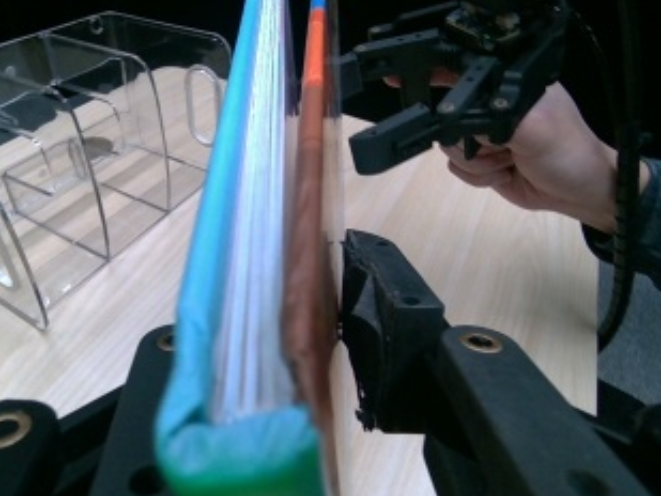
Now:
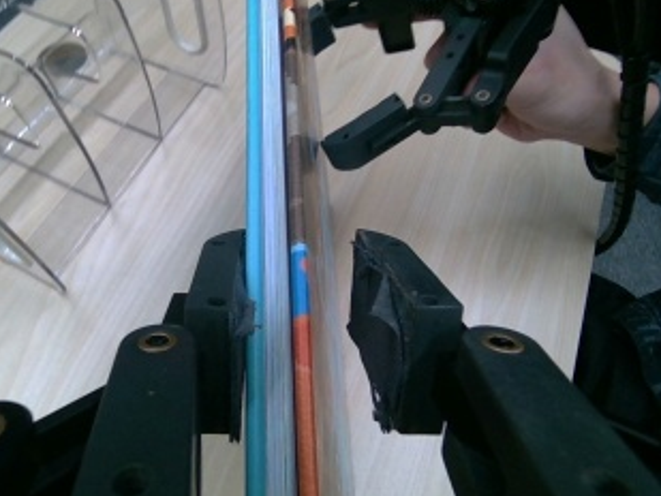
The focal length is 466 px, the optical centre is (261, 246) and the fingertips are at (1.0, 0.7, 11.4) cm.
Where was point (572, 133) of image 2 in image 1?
[573, 199]
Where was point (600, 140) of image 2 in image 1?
[599, 209]
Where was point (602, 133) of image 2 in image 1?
[601, 201]
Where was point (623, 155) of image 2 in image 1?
[622, 223]
